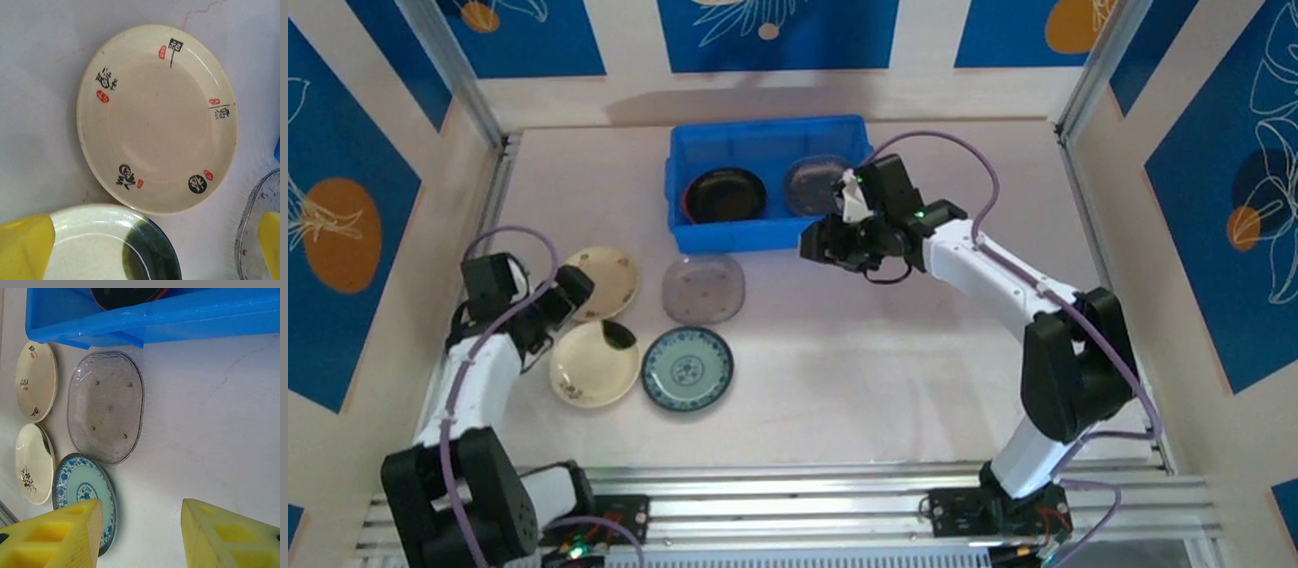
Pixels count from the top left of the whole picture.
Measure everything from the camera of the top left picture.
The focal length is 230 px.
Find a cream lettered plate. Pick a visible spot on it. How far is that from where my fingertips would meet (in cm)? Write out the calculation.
Where the fingertips would meet: at (155, 224), depth ≈ 9.4 cm
Cream lettered plate: at (154, 119), depth ≈ 19.1 cm
Ahead = object depth - fingertip depth = 19.1 - 9.4 = 9.7 cm
Right of the fingertips ≈ 0.1 cm
Down from the fingertips ≈ -5.1 cm
Total distance = sqrt(ahead^2 + right^2 + down^2) = sqrt(9.7^2 + 0.1^2 + (-5.1)^2) = 11.0 cm
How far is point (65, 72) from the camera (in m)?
0.159
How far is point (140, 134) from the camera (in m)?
0.183
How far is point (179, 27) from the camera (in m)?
0.212
